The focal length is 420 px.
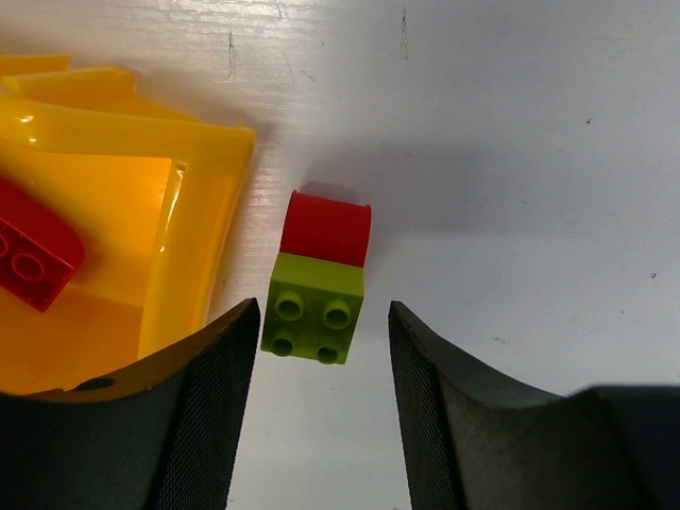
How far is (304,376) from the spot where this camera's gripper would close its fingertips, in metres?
0.097

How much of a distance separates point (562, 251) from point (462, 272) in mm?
46

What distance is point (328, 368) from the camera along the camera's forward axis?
0.229 m

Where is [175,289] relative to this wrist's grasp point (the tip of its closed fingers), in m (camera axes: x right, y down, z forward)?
(-0.055, -0.006, 0.007)

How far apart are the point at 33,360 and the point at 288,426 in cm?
14.2

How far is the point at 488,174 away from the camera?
174 mm

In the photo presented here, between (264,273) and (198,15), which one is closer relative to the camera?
(198,15)

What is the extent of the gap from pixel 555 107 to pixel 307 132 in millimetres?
97

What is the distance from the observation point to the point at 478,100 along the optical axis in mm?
160

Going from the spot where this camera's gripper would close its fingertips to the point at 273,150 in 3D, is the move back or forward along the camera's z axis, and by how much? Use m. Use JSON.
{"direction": "forward", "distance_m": 0.022}

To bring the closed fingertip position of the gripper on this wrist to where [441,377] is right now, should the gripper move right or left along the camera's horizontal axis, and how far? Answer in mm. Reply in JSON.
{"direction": "right", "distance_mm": 26}

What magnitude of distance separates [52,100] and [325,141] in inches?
3.71

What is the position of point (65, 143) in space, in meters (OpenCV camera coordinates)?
(-0.066, -0.028, 0.100)

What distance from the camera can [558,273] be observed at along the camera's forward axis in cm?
19.6

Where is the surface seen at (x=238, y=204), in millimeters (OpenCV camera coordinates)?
(-44, -23, 183)

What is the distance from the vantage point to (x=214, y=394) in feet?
0.305

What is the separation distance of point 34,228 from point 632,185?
25.0 cm

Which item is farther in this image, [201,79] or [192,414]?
[201,79]

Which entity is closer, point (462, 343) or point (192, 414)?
point (192, 414)

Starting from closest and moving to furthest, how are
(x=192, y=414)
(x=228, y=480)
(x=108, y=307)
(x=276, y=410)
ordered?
(x=192, y=414)
(x=228, y=480)
(x=108, y=307)
(x=276, y=410)

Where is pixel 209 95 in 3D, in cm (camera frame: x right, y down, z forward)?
(-5.0, -6.4, 16.2)

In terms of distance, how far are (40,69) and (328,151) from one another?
0.098m

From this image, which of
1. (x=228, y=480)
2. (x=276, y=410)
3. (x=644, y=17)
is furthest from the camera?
(x=276, y=410)

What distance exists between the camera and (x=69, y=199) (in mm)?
181

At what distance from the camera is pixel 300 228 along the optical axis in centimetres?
15.1

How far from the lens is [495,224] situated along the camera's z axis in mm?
185

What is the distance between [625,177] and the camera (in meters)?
0.172
